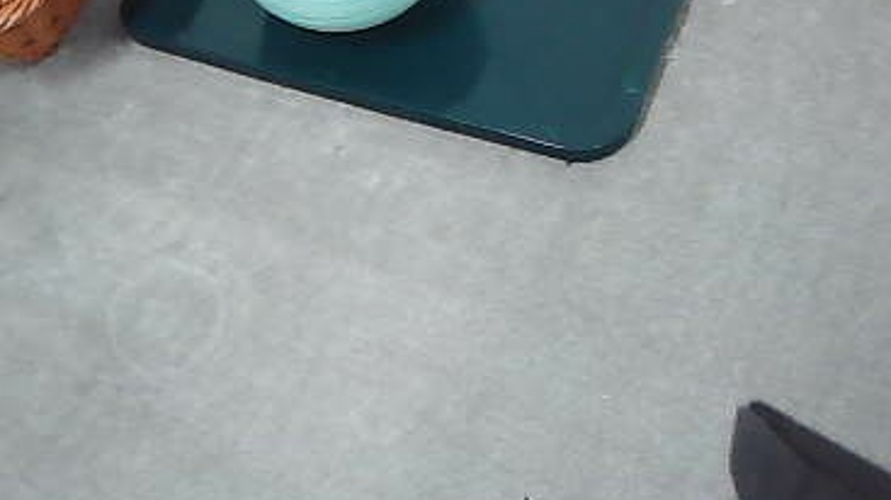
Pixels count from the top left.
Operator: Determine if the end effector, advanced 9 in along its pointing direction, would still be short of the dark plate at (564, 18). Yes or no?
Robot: Yes.
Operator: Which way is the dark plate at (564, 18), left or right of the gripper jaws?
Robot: Right.
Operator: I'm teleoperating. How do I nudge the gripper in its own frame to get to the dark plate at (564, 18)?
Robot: Right by 4.3 in / down by 1.7 in / forward by 15.8 in.
